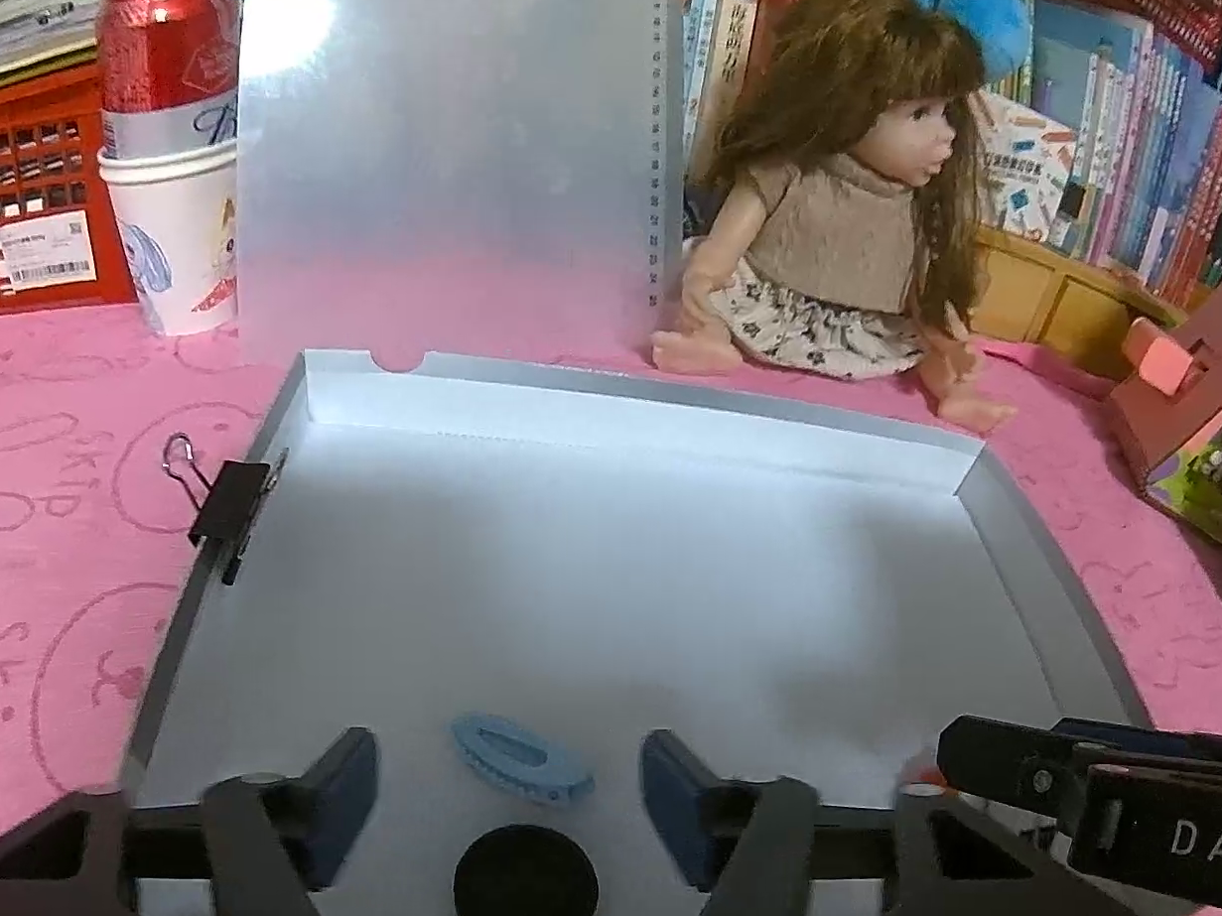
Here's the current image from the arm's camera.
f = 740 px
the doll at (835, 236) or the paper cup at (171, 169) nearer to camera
the paper cup
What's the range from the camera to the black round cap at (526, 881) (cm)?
approximately 16.3 cm
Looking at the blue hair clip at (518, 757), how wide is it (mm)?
approximately 16 mm
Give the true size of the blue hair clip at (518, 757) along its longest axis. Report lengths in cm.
approximately 3.8 cm
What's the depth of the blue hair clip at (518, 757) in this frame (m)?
approximately 0.185 m
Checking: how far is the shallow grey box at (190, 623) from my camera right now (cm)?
approximately 18.1 cm
